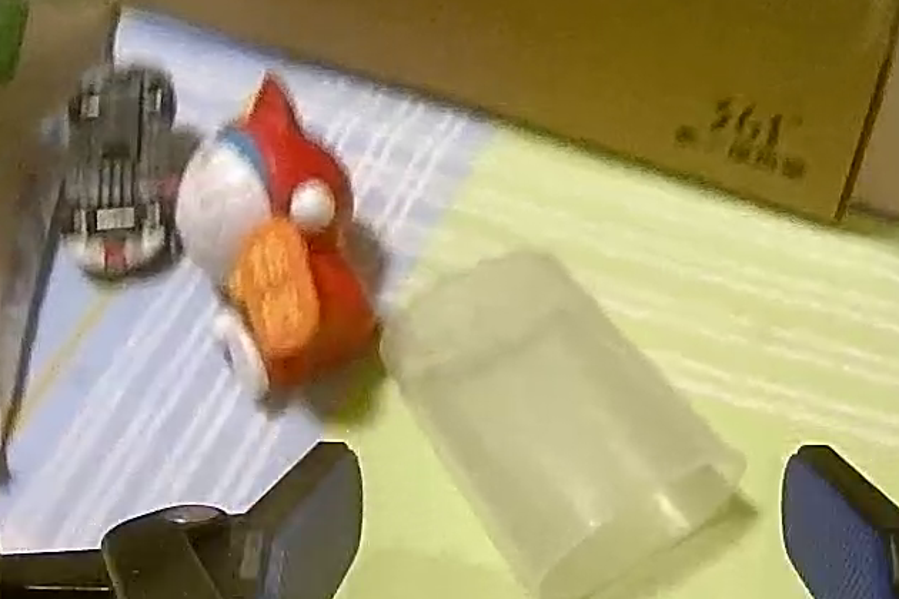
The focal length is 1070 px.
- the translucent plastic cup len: 7.7 cm.
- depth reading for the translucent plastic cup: 21.8 cm.
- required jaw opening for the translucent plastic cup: 4.8 cm.
